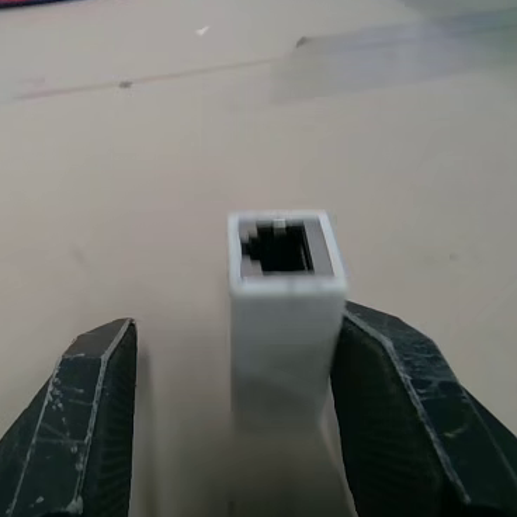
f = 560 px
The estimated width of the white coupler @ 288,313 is 17 mm.
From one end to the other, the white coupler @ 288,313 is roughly 38 mm.
